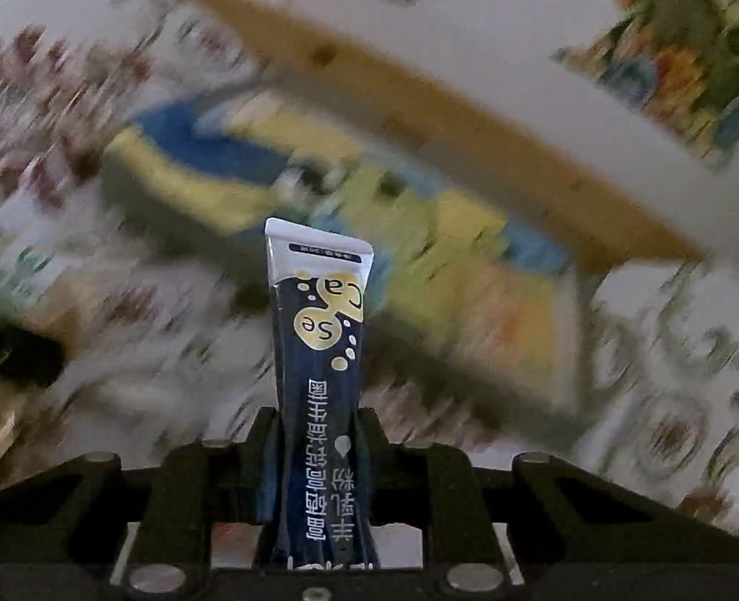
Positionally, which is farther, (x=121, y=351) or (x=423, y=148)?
(x=423, y=148)

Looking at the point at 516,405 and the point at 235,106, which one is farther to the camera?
the point at 235,106

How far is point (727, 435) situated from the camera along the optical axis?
281 mm

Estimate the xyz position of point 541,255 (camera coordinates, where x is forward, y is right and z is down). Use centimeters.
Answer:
(50.3, 16.6, -4.3)

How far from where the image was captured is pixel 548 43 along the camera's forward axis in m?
0.52

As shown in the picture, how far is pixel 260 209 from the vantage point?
38.9 centimetres

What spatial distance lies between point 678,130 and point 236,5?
504 mm

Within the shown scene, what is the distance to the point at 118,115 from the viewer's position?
36.0cm

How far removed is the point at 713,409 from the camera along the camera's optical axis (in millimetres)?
311

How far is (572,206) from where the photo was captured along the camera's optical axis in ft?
1.68

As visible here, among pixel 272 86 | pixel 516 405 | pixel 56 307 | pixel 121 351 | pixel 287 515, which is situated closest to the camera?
pixel 287 515

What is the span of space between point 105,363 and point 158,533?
22.2cm

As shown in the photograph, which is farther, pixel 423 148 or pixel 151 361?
pixel 423 148

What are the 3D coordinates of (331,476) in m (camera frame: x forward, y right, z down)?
(0.130, -0.009, 0.044)

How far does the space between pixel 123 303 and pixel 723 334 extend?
0.44m

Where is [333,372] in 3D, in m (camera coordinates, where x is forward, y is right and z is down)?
(0.154, -0.010, 0.021)

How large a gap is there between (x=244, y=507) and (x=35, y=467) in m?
0.19

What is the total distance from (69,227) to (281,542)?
0.30 meters

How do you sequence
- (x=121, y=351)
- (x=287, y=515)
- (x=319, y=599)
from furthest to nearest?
(x=121, y=351) → (x=287, y=515) → (x=319, y=599)

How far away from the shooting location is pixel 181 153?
382mm

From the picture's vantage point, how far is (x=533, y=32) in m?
0.52

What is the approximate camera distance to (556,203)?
1.691 feet

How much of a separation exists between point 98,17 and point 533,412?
450mm
